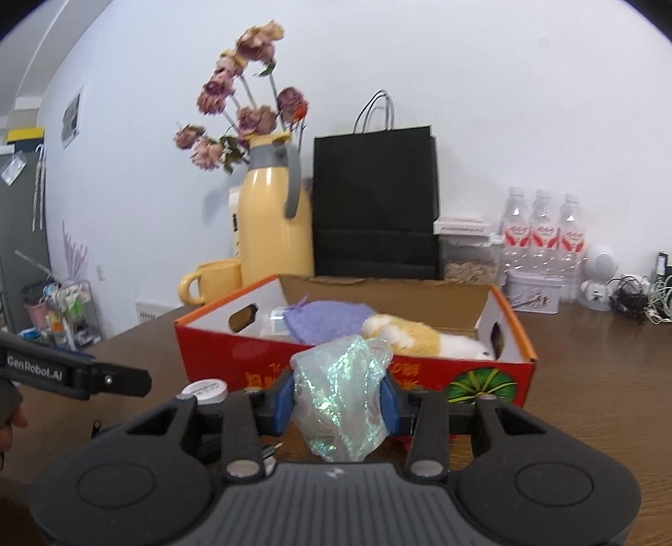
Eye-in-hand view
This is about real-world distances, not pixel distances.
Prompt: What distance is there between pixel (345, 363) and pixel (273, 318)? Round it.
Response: 10in.

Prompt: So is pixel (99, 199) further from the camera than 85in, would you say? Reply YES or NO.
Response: NO.

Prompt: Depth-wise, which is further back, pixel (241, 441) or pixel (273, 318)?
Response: Pixel (273, 318).

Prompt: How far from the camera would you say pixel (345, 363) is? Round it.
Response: 5in.

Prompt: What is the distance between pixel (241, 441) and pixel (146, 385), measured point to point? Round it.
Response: 6in.

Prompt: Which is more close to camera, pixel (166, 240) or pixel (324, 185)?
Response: Pixel (324, 185).

